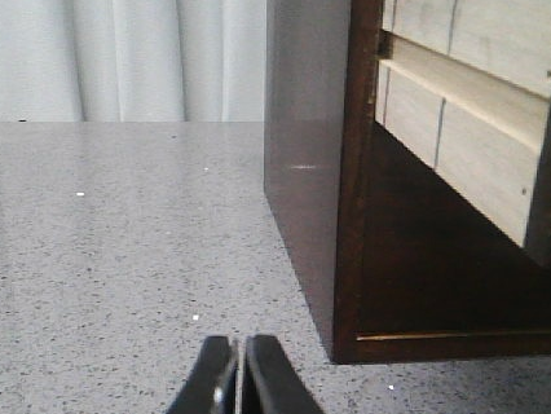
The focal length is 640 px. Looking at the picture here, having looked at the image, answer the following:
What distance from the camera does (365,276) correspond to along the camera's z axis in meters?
0.287

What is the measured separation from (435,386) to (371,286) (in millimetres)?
51

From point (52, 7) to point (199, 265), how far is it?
43.8 cm

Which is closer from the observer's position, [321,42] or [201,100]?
[321,42]

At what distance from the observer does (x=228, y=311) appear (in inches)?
13.55

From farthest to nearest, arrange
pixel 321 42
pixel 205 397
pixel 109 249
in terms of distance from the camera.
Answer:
1. pixel 109 249
2. pixel 321 42
3. pixel 205 397

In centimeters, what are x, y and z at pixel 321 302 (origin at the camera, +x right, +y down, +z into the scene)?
(2.2, 4.7, 31.6)

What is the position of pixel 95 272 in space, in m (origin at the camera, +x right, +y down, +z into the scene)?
(-0.110, 0.040, 0.383)

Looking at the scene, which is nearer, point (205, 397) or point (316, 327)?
point (205, 397)

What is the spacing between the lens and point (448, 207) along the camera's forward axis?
11.02 inches

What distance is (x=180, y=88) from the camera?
2.427 ft

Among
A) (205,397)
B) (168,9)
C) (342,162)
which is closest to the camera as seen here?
(205,397)

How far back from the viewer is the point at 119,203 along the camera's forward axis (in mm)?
493

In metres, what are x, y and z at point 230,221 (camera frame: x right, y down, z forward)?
(-0.033, 0.011, 0.465)

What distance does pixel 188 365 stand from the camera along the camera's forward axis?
0.973 ft

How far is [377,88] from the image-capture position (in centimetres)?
25.9

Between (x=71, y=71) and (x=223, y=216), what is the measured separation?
1.167ft

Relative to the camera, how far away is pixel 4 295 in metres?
0.353

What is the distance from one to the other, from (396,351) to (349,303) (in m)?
0.034

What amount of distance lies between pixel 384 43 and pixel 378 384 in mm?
147

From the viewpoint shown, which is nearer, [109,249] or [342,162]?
[342,162]

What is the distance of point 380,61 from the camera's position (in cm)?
25.5

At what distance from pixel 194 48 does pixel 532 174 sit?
24.51 inches
